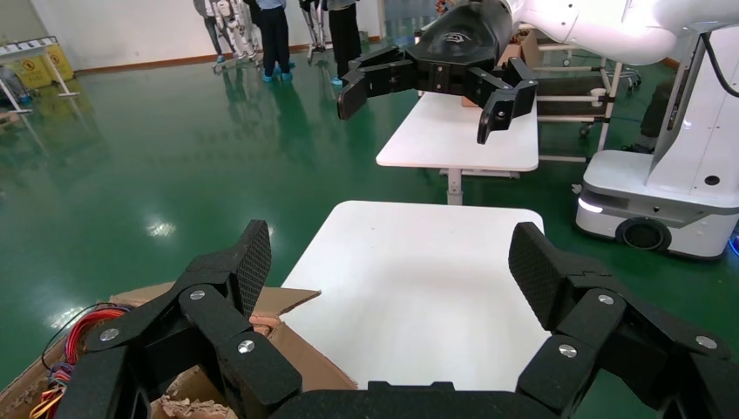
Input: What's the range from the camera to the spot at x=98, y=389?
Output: 3.1 inches
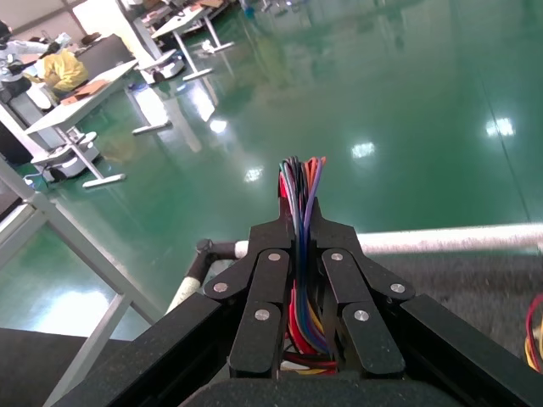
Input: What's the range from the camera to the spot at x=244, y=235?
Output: 84.6 inches
